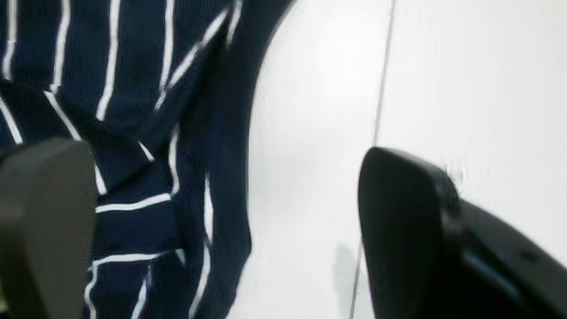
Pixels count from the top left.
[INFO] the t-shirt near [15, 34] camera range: 24.6 cm
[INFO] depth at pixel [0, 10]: 24.7 cm
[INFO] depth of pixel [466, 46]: 22.1 cm
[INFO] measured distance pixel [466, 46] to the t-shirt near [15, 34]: 22.3 cm
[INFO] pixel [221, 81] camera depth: 22.9 cm
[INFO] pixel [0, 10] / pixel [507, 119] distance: 25.7 cm
